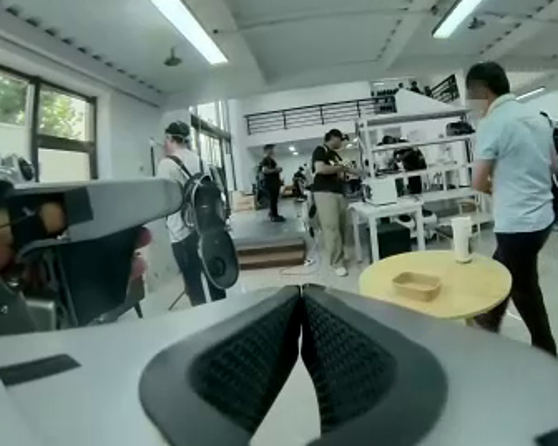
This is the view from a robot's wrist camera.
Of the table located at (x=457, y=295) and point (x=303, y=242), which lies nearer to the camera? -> table located at (x=457, y=295)
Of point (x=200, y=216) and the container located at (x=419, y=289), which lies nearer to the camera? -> container located at (x=419, y=289)
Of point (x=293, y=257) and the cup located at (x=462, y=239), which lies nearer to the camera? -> cup located at (x=462, y=239)
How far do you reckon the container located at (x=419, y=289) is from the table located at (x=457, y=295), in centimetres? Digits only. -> 13.8
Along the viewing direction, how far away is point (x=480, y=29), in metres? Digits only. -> 2.139
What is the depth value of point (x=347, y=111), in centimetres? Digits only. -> 496.4
